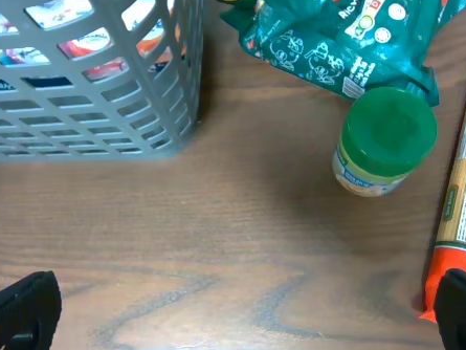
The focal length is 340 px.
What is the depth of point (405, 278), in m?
0.29
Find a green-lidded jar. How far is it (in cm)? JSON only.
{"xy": [390, 131], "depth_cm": 24.9}
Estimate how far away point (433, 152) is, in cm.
32.6
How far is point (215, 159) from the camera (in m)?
0.34
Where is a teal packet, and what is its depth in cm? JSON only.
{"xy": [345, 37], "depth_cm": 29.2}
